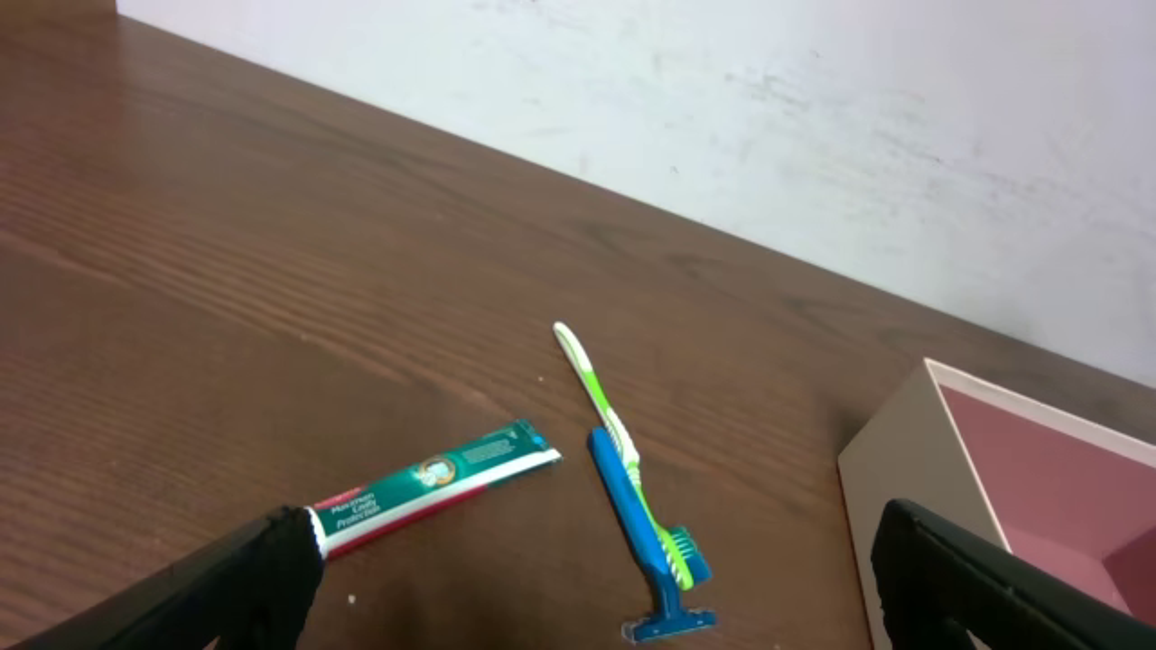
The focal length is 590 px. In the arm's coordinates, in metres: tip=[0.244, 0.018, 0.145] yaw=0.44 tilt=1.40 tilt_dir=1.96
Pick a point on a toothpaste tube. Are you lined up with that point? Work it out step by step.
Toothpaste tube: pixel (387, 504)
Going straight down, the gripper lands: below the picture
Offset right in the picture ≈ -0.038 m
Offset up in the picture ≈ 0.092 m
Picture right, in the arm's axes = (cos(yaw), sin(yaw)) = (cos(0.44), sin(0.44)) = (0.905, 0.426)
Picture up, in the arm's axes = (-sin(yaw), cos(yaw)) = (-0.426, 0.905)
Move = offset right × picture right + offset up × picture up = -0.038 × (0.905, 0.426) + 0.092 × (-0.426, 0.905) = (-0.074, 0.067) m
Target = tip + move = (0.244, 0.018) + (-0.074, 0.067) = (0.170, 0.085) m
Length of the move = √((-0.074)² + 0.067²) = 0.100 m
Lined up (within 0.02 m)? 0.100 ≥ 0.02, so no
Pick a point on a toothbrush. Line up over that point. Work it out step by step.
Toothbrush: pixel (683, 558)
Going straight down, the gripper lands: below the picture
Offset right in the picture ≈ 0.097 m
Offset up in the picture ≈ 0.099 m
Picture right, in the arm's axes = (cos(yaw), sin(yaw)) = (cos(0.44), sin(0.44)) = (0.905, 0.426)
Picture up, in the arm's axes = (-sin(yaw), cos(yaw)) = (-0.426, 0.905)
Move = offset right × picture right + offset up × picture up = 0.097 × (0.905, 0.426) + 0.099 × (-0.426, 0.905) = (0.046, 0.131) m
Target = tip + move = (0.244, 0.018) + (0.046, 0.131) = (0.290, 0.149) m
Length of the move = √(0.046² + 0.131²) = 0.139 m
Lined up already (within 0.02 m)? 0.139 ≥ 0.02, so no
